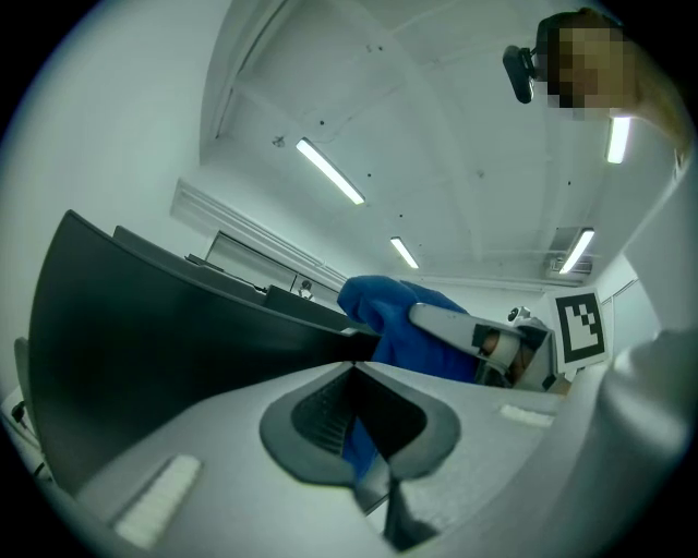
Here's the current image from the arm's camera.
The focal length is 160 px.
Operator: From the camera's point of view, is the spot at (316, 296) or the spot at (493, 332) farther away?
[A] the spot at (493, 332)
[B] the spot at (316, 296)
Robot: [B] the spot at (316, 296)
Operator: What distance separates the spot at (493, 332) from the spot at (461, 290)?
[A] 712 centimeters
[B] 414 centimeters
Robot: [B] 414 centimeters
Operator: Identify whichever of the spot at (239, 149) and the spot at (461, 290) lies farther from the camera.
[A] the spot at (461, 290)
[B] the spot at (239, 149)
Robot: [A] the spot at (461, 290)
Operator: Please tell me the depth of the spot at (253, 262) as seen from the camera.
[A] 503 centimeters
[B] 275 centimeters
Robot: [B] 275 centimeters
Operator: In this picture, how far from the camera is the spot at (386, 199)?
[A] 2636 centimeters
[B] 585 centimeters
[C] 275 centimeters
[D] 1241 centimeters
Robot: [C] 275 centimeters
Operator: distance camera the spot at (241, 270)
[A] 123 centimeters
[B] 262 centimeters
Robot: [B] 262 centimeters
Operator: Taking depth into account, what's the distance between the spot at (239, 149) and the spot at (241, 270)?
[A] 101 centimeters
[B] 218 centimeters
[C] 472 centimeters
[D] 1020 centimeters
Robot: [B] 218 centimeters
